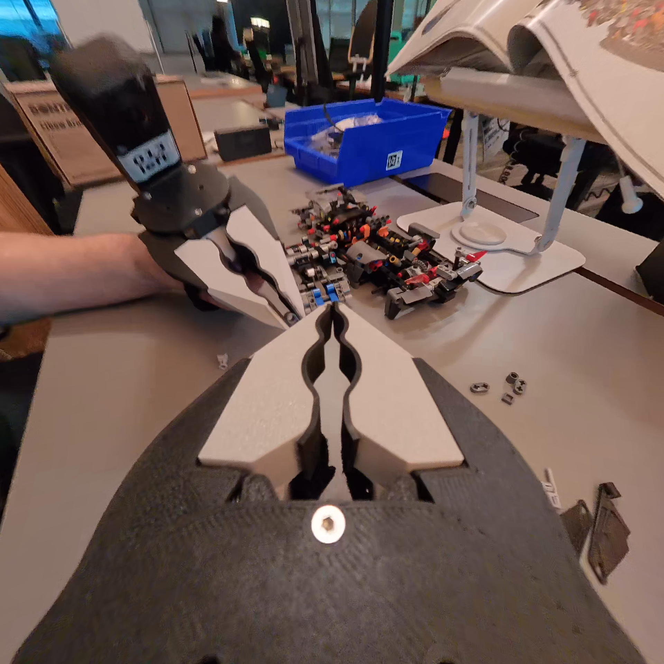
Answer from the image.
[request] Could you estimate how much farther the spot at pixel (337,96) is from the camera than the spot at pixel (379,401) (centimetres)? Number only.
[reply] 242.2
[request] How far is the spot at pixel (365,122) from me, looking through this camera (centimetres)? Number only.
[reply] 65.1
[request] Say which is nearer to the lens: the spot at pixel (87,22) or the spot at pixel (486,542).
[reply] spot at pixel (486,542)
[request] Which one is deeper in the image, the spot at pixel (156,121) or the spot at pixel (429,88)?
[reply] spot at pixel (429,88)
